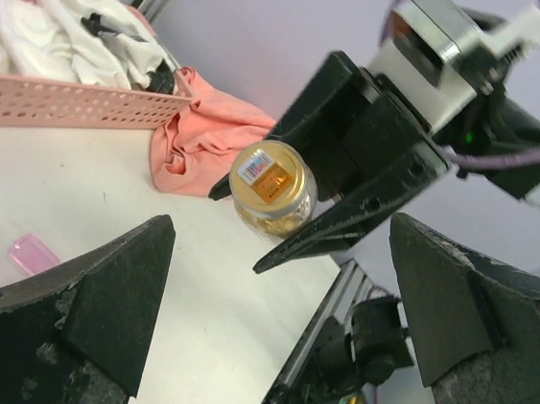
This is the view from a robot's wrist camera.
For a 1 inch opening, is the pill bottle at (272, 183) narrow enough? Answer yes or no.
No
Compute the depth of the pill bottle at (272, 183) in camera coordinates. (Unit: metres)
0.189 metres
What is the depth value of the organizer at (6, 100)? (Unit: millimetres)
380 millimetres
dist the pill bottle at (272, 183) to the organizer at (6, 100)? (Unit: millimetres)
350 millimetres
